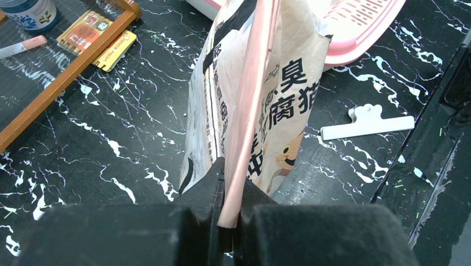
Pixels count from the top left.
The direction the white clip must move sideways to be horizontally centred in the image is left.
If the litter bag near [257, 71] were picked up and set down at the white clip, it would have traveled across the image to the right.
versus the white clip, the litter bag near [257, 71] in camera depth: closer
